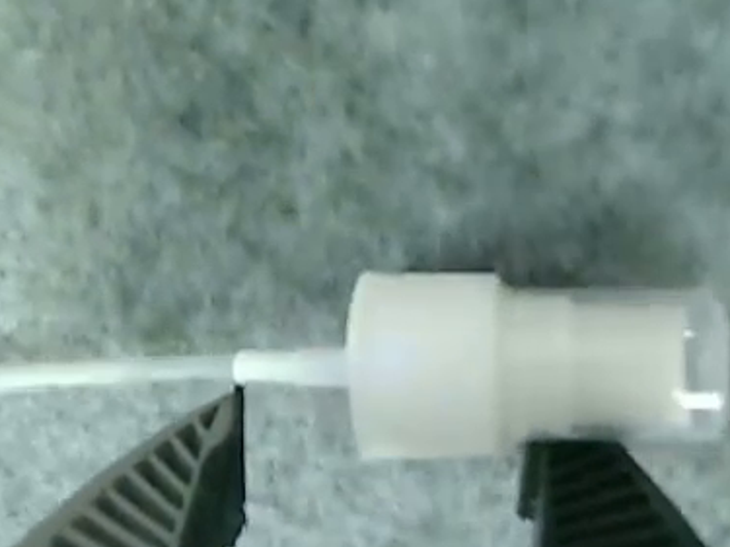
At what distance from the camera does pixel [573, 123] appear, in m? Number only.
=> 0.129
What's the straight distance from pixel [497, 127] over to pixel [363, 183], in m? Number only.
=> 0.022
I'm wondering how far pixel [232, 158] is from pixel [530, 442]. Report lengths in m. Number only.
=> 0.063
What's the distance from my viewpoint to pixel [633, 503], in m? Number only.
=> 0.106
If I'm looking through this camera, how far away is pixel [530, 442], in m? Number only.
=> 0.126
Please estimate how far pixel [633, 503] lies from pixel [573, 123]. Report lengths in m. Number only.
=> 0.055
